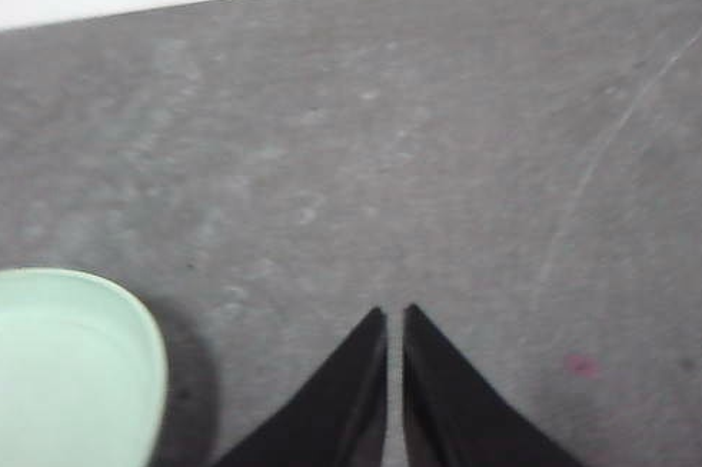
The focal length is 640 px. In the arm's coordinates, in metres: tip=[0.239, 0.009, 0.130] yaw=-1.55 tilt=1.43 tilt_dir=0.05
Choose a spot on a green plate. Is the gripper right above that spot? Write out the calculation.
Green plate: pixel (47, 367)
Going straight down, the gripper lands: below the picture
Gap right in the picture ≈ -0.177 m
Gap up in the picture ≈ 0.115 m
Picture right, in the arm's axes = (cos(yaw), sin(yaw)) = (cos(-1.55), sin(-1.55)) = (0.021, -1.000)
Picture up, in the arm's axes = (-sin(yaw), cos(yaw)) = (1.000, 0.021)
Move = gap right × picture right + gap up × picture up = -0.177 × (0.021, -1.000) + 0.115 × (1.000, 0.021) = (0.111, 0.179) m
New position = tip + move = (0.239, 0.009) + (0.111, 0.179) = (0.350, 0.188) m
Length of the move = √(0.111² + 0.179²) = 0.211 m
Lined up (within 0.02 m)? 0.211 ≥ 0.02, so no
